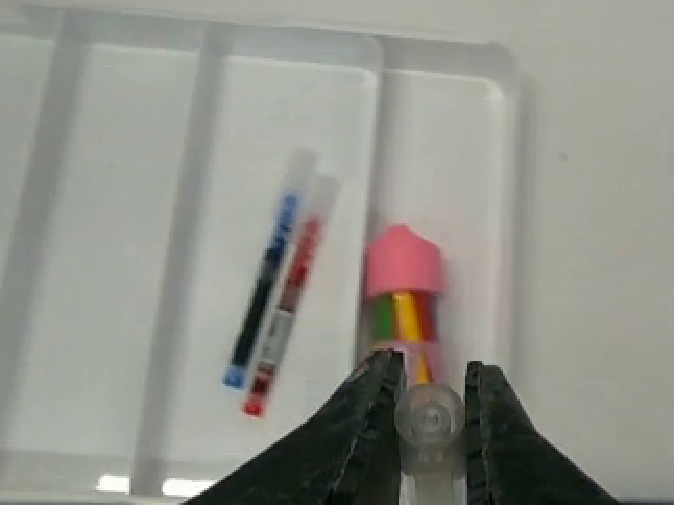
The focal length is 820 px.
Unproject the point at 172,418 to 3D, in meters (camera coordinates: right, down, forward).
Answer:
(-0.086, 0.088, 0.449)

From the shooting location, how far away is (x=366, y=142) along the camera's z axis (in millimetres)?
491

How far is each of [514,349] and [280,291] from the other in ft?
0.442

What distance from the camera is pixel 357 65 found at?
50.6 centimetres

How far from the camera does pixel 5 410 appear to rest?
0.454 m

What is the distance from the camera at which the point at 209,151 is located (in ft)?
1.628

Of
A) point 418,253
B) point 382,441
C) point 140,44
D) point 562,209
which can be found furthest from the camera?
point 140,44

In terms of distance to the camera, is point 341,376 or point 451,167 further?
point 451,167

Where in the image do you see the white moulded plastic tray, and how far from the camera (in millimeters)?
(113, 257), 479 millimeters

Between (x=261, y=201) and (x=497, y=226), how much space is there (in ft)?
0.449

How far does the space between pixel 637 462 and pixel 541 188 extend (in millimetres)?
169

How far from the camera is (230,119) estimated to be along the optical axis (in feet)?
1.647

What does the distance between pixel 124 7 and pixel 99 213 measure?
137 mm

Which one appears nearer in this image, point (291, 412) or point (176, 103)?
point (291, 412)

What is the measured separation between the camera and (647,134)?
1.614 feet

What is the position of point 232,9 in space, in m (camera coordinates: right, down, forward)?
(-0.063, -0.151, 0.531)

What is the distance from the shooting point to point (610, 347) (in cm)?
45.1

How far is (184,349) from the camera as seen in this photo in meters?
0.460
